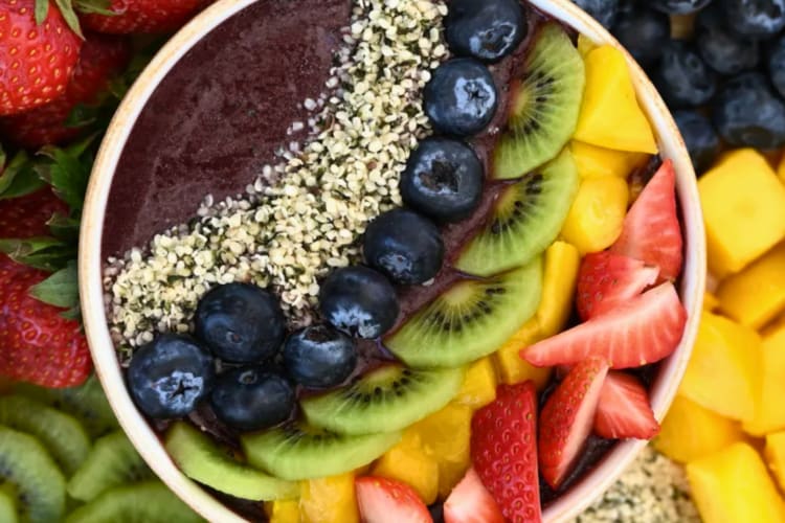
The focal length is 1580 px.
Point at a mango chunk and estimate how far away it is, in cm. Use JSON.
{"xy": [724, 368], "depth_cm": 37.0}
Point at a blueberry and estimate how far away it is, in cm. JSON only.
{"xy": [240, 322], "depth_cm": 32.0}
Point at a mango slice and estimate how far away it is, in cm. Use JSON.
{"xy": [612, 106], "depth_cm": 33.5}
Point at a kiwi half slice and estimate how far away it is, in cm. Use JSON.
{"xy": [384, 400], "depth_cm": 32.7}
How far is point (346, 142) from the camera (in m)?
0.332
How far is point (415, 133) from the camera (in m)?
0.333
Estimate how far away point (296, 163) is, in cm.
33.3
